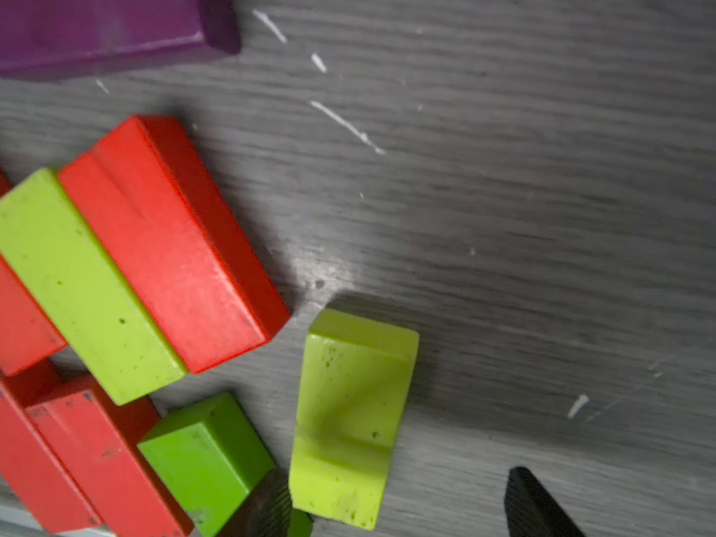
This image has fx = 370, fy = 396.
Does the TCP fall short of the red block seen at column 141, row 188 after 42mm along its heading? no
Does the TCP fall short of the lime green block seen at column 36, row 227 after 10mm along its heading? yes
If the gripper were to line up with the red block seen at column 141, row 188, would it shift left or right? The red block seen at column 141, row 188 is positioned to the gripper's left.
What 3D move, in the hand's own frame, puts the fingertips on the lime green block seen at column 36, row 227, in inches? The hand-frame displacement from the fingertips to the lime green block seen at column 36, row 227 is 4in to the left, 2in up and 1in forward.
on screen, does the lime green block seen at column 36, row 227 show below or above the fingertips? In the shot, the lime green block seen at column 36, row 227 is above the fingertips.
